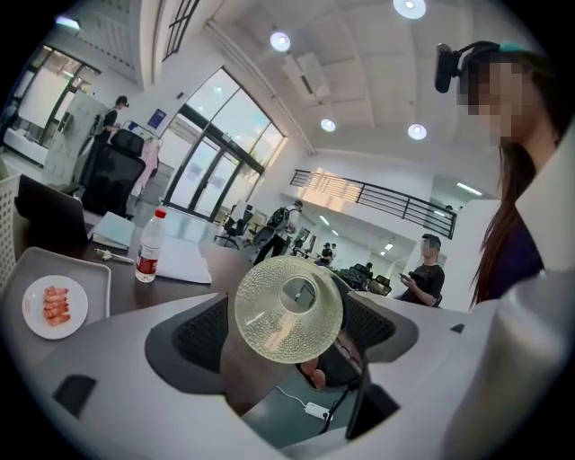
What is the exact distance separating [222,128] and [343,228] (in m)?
5.507

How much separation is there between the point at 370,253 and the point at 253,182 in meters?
5.120

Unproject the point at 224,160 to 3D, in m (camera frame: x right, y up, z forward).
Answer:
(-2.026, 2.076, 3.719)

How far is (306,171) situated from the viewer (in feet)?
17.483

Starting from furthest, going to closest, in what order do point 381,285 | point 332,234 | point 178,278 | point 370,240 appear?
1. point 332,234
2. point 370,240
3. point 381,285
4. point 178,278

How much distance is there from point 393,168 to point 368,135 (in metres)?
1.589

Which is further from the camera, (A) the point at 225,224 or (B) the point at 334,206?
(B) the point at 334,206

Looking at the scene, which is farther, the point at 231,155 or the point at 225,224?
the point at 231,155

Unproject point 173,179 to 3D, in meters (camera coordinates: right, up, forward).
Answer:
(-3.051, 1.271, 2.832)

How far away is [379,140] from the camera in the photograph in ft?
12.457

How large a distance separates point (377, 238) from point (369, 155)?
3.001m

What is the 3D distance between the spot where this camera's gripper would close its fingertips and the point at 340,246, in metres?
5.622

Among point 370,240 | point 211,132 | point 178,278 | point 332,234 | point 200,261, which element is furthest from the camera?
point 332,234

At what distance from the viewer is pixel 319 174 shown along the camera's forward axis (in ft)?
16.415

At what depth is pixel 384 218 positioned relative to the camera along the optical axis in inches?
139.47

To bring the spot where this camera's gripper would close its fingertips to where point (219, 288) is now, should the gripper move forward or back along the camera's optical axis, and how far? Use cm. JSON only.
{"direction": "forward", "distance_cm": 36.1}

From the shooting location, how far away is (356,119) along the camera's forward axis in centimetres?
377.2

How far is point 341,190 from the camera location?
4425mm

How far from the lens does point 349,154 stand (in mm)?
4606

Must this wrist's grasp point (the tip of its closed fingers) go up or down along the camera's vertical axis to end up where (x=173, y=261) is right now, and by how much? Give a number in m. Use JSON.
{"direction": "down", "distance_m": 0.080}

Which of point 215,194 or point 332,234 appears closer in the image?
point 215,194

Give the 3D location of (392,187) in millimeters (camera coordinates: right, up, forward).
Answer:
(3171, 1244, 3547)

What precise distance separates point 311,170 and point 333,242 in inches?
121.93

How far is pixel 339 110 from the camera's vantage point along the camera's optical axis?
12.451ft

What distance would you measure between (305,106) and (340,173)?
9.861 ft

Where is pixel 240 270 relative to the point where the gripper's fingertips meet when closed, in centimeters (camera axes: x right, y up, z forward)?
(-28.0, -18.7, 59.6)

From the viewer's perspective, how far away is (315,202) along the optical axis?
4772mm
